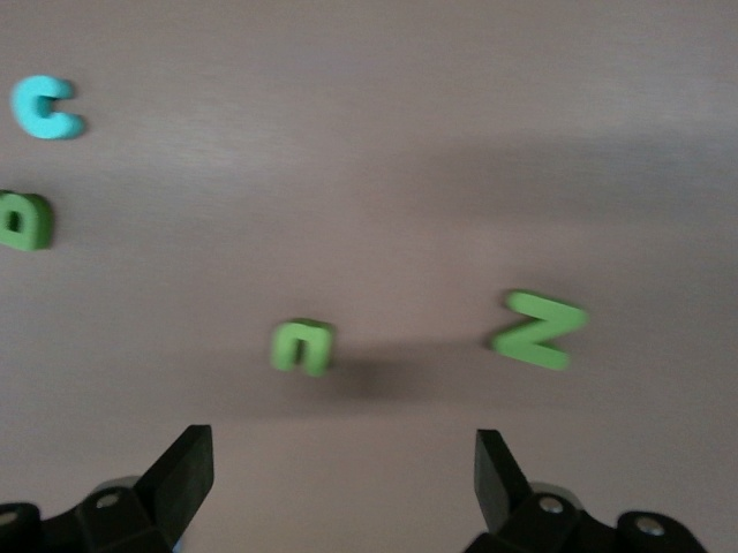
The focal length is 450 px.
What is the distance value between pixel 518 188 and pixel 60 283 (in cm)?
21.4

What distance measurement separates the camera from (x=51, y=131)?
18.7 cm

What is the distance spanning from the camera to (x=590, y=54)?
0.170 metres

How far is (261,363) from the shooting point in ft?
0.697

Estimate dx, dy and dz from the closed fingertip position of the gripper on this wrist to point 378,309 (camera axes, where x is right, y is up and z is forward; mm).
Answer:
(13, 50, 37)

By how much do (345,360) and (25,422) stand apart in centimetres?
17.3

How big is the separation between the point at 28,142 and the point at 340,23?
0.147 meters

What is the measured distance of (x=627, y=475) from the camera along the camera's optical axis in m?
0.211

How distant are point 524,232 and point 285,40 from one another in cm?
12.5

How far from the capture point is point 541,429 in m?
0.209

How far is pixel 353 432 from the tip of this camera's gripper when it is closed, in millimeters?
54

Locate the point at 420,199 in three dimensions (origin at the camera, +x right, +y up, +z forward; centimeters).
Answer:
(2.0, 3.4, 18.9)

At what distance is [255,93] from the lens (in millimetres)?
184

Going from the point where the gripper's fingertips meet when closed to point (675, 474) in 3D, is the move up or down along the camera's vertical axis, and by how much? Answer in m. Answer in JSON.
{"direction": "down", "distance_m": 0.029}

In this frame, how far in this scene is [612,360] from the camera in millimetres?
198

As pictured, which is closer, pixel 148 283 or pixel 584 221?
pixel 584 221

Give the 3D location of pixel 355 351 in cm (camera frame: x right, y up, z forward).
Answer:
(-0.8, -3.3, 20.7)

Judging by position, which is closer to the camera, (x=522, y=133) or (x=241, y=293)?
(x=522, y=133)

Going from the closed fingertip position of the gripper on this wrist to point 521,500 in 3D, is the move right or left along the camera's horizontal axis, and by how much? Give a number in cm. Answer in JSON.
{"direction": "right", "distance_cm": 4.8}

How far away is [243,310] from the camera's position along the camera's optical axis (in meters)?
0.207

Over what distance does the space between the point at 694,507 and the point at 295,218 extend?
23.2 centimetres

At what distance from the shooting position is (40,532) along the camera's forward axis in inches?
4.08

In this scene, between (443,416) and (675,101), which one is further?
(443,416)

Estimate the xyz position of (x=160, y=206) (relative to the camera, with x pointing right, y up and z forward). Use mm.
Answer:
(-94, 33, 198)
